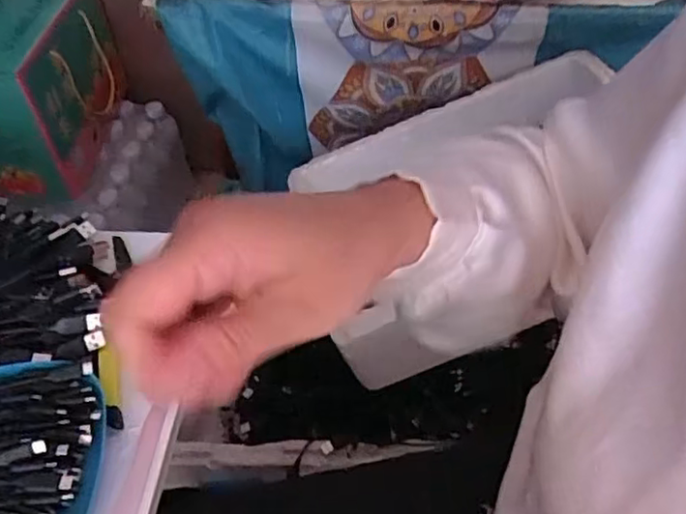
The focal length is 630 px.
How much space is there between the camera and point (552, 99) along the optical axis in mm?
764

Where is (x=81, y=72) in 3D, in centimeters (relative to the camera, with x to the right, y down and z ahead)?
(-41.2, -29.2, 97.4)

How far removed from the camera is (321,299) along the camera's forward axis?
0.786 feet

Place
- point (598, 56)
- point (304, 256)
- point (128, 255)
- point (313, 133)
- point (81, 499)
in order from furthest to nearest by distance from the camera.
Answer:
point (313, 133)
point (598, 56)
point (128, 255)
point (81, 499)
point (304, 256)

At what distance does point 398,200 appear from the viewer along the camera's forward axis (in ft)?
0.957

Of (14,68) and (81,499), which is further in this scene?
(14,68)

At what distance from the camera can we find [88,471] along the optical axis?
405 mm

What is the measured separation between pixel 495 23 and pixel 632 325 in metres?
0.602

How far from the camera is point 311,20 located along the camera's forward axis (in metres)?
0.777

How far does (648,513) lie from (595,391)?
0.048 meters

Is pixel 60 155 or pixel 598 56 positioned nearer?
pixel 598 56

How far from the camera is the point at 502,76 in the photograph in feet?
2.718

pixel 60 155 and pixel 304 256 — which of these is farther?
pixel 60 155

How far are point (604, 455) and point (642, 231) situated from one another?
3.55 inches

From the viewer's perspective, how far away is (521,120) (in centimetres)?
77.7

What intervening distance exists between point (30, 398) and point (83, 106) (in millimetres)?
690

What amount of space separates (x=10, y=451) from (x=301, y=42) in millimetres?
587

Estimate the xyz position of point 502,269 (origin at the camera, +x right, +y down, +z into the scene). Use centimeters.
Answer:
(8.4, 0.5, 33.4)

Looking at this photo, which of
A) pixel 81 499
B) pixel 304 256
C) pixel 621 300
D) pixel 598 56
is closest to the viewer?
pixel 304 256

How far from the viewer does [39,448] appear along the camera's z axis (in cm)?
39.0

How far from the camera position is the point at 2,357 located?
44.4 centimetres

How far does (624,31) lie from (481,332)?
0.527m

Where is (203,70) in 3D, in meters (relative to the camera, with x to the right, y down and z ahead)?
(-0.184, -0.248, 0.814)
